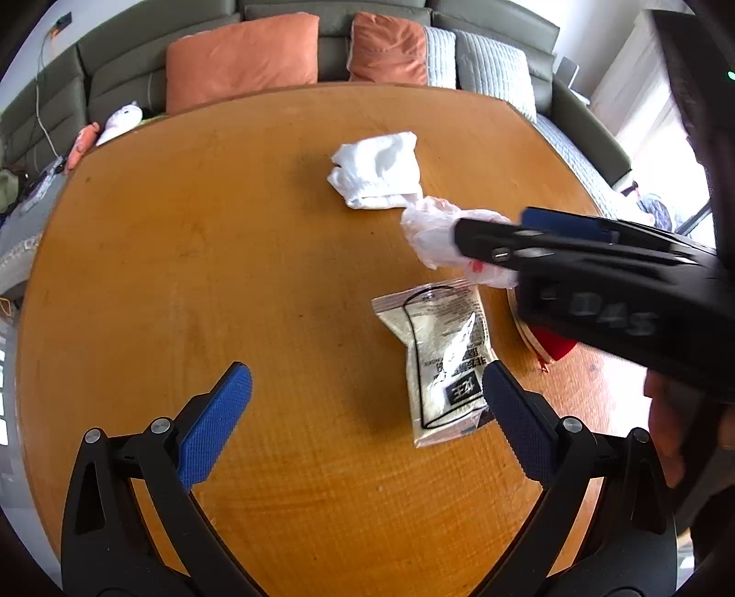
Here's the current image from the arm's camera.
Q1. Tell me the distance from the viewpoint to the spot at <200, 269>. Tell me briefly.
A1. Around 0.183 metres.

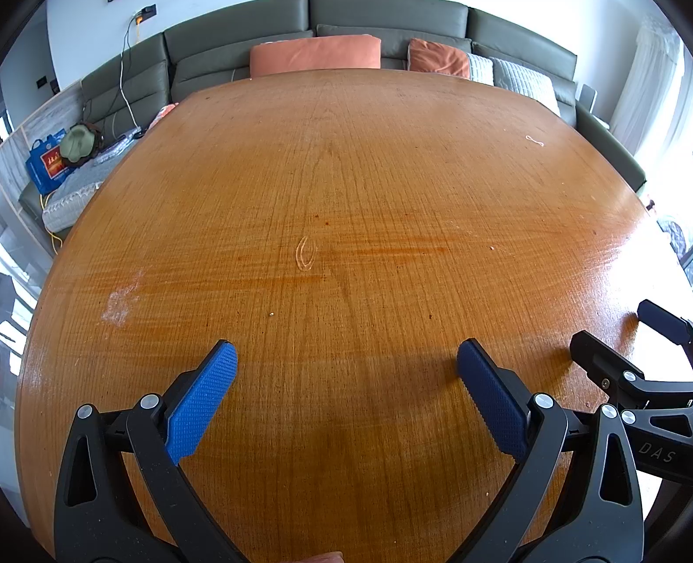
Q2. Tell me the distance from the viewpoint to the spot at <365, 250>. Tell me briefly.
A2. Around 0.154 metres.

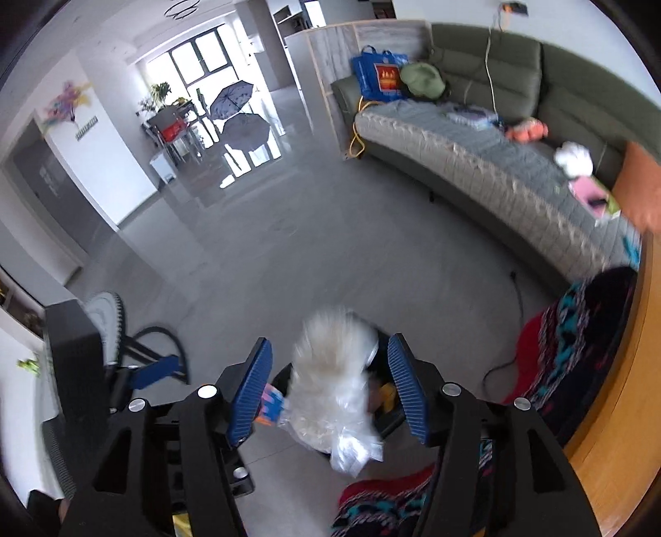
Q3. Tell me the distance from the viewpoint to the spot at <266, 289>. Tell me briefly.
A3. Around 1.169 metres.

